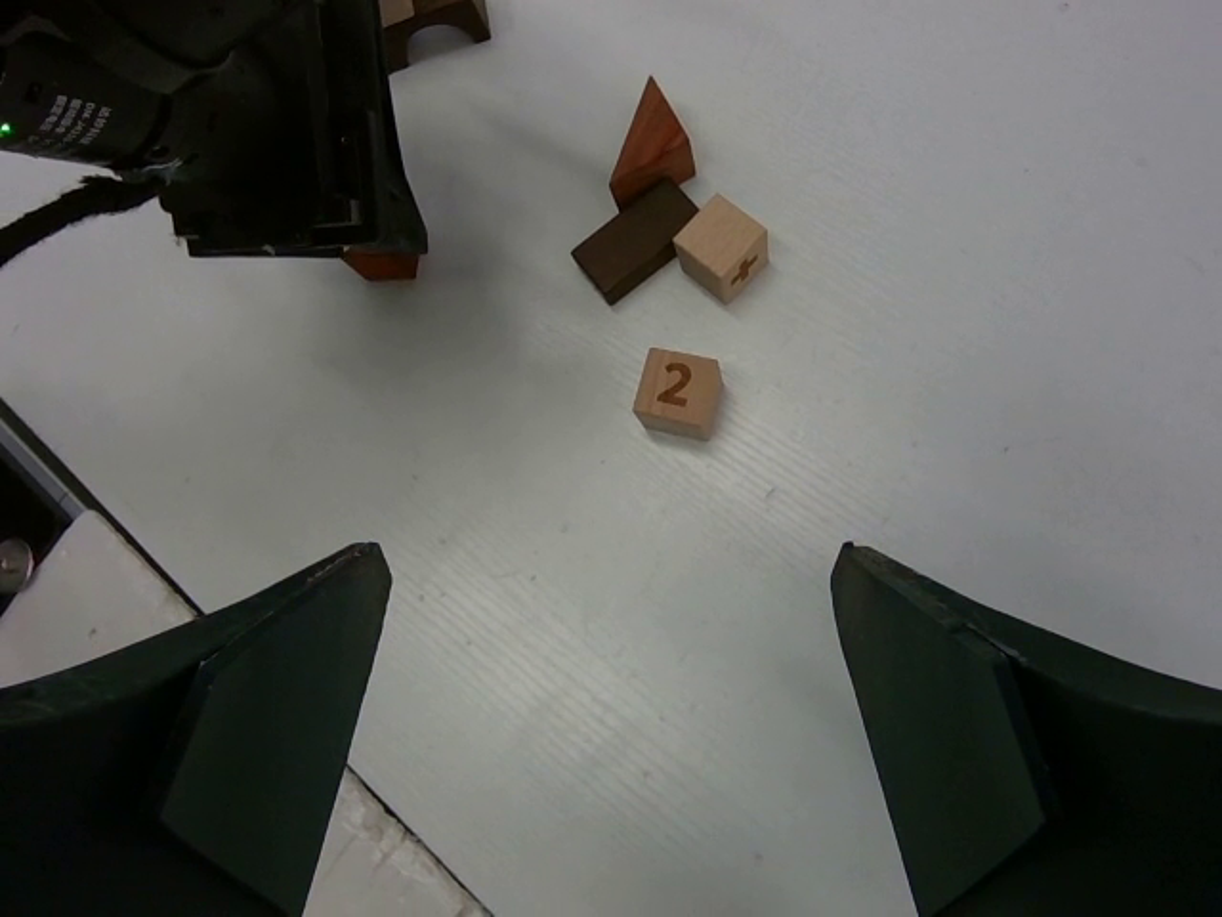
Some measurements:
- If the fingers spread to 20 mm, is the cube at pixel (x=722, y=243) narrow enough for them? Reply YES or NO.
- NO
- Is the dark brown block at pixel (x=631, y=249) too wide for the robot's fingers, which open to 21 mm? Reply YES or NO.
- YES
